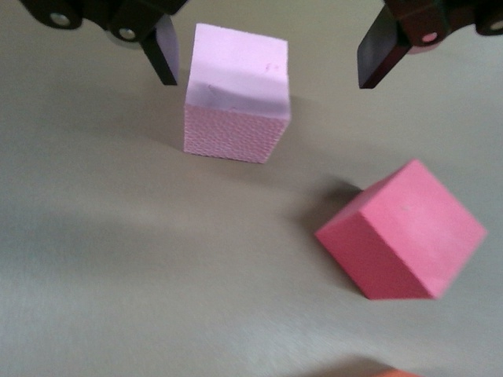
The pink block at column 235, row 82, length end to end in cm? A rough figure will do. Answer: Roughly 8 centimetres.
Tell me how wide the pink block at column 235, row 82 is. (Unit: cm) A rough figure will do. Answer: Roughly 6 centimetres.
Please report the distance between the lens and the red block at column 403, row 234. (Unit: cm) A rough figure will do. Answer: Roughly 17 centimetres.
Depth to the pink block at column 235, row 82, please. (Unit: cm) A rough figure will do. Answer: Roughly 18 centimetres.
